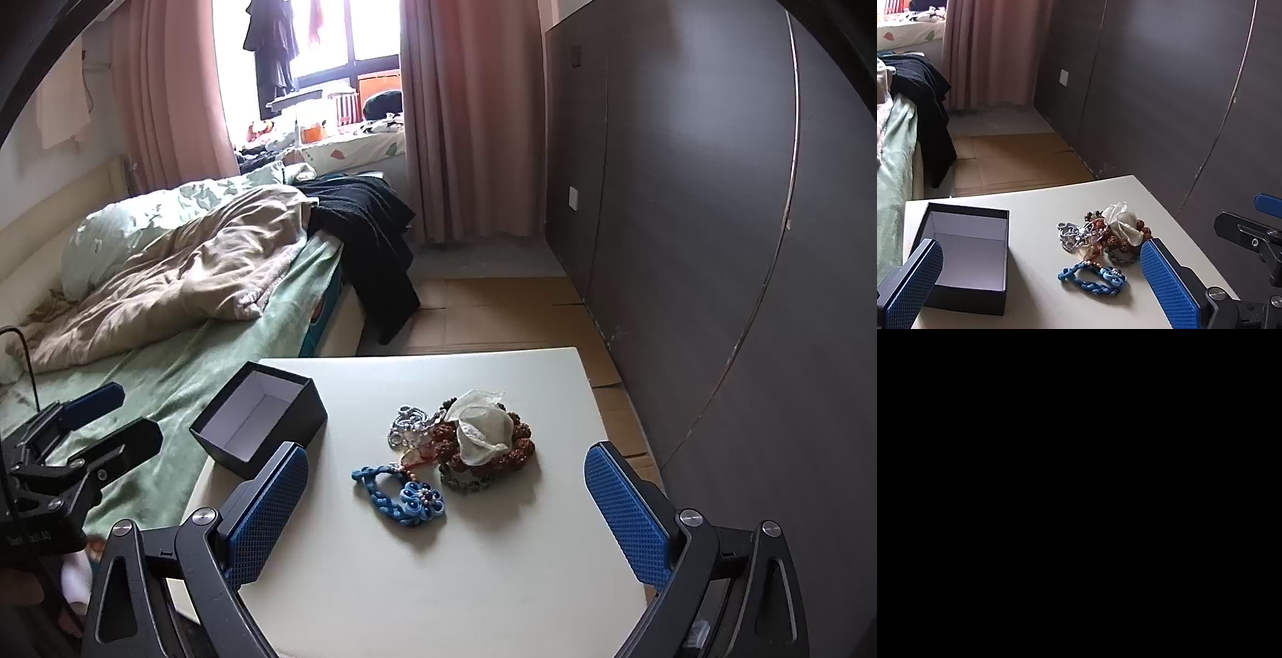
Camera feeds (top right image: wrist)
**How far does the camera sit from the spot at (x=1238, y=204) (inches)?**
25.2 inches from the camera.

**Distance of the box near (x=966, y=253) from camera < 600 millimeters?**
Yes.

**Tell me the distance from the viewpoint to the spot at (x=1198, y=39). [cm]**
68.8 centimeters, roughly.

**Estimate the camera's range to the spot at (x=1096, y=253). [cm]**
The depth is 34.5 centimeters.

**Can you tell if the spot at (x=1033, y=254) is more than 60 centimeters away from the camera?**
No.

